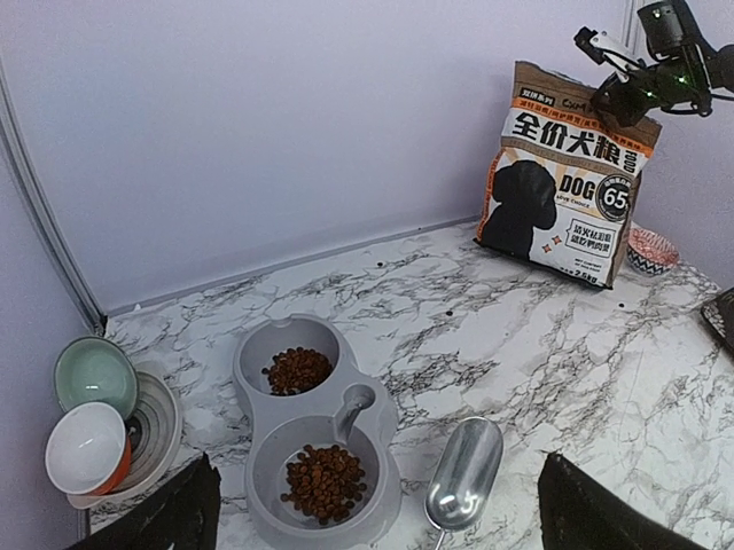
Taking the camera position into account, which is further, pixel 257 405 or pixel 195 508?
pixel 257 405

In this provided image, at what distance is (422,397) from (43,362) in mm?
524

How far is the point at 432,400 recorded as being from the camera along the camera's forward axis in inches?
17.64

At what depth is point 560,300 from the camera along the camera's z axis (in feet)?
1.876

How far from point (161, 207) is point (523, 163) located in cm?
58.3

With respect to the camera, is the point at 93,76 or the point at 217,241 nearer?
the point at 93,76

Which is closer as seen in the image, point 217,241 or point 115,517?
point 115,517

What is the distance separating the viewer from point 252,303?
1.938 ft

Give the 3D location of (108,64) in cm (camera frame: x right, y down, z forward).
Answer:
(-36.6, -30.1, 38.8)

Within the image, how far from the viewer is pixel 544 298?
57.8 centimetres

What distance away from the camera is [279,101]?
0.524 metres

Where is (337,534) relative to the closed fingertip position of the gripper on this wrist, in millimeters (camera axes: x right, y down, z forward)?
(-32, 163, 192)

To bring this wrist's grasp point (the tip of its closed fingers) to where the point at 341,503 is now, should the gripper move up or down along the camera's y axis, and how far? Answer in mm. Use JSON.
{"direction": "down", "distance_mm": 164}

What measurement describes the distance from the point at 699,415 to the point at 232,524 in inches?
23.54

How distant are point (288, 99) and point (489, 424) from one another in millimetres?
510

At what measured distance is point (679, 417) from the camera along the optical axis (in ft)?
1.261

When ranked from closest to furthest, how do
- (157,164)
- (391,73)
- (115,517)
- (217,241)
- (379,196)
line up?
(115,517) → (157,164) → (391,73) → (217,241) → (379,196)

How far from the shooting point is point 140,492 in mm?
331

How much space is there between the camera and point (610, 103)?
43.1 centimetres

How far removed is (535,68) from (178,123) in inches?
21.62

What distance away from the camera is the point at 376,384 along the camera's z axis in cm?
41.0

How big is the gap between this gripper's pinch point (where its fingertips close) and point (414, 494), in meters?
0.314

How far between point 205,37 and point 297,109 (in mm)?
180

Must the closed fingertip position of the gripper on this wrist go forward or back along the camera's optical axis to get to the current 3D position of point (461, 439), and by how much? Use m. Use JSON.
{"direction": "forward", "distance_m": 0.246}

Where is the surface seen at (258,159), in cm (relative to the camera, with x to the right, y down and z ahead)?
(-18.0, -19.3, 56.6)

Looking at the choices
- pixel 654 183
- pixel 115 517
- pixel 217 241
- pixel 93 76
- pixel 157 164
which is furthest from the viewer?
pixel 654 183

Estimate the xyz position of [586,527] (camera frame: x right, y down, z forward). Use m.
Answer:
(0.047, 0.054, 0.065)
